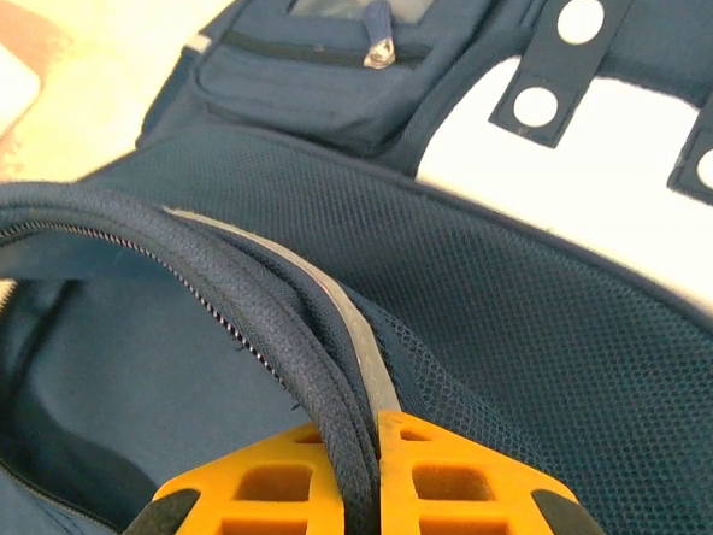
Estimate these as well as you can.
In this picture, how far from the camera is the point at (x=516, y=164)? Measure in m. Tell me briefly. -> The distance between the lens and the point at (x=516, y=164) is 0.158 m.
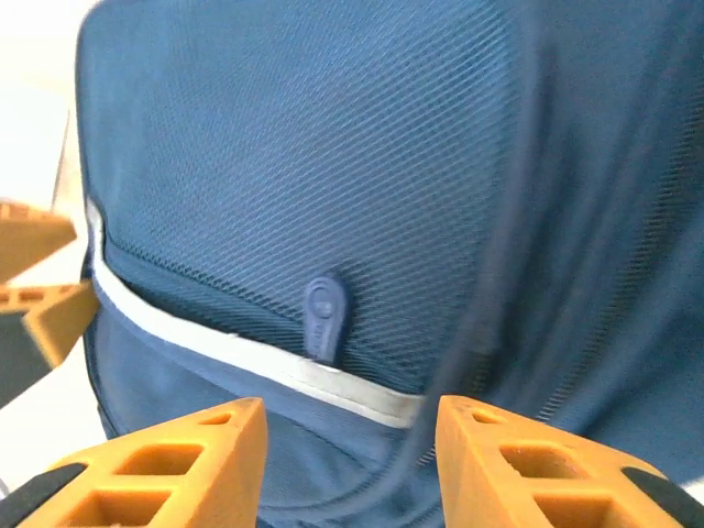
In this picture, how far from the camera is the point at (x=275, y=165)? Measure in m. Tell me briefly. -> The distance between the lens and the point at (x=275, y=165) is 0.125 m.
